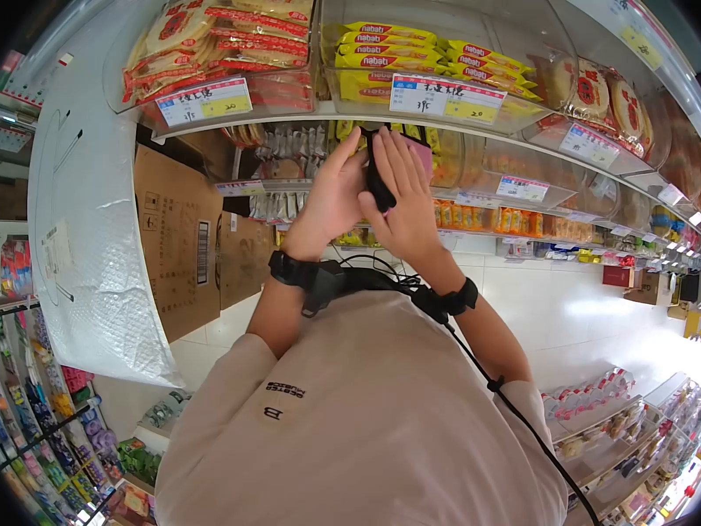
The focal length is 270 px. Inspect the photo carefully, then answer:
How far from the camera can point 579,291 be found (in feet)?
4.83

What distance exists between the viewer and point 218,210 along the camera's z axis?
1.828 ft

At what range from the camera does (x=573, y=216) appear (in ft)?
1.60

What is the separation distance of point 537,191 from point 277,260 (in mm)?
437

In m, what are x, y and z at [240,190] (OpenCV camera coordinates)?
(-0.223, -0.147, 0.499)

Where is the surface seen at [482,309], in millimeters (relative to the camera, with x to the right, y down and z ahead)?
(188, 65, 347)

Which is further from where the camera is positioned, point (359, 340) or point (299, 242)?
point (359, 340)

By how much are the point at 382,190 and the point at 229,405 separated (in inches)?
11.77

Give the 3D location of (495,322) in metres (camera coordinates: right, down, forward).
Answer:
(0.211, 0.085, 0.344)

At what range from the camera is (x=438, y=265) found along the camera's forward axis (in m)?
0.36

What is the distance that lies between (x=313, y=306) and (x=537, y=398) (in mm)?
335

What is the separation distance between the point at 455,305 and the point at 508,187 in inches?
8.59

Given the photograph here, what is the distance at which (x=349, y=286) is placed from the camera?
551 mm

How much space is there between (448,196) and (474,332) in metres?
0.34

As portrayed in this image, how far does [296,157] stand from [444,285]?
0.55 meters

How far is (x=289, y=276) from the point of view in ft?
1.08

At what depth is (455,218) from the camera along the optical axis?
2.689ft

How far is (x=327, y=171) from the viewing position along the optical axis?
288mm

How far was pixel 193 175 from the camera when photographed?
0.43m
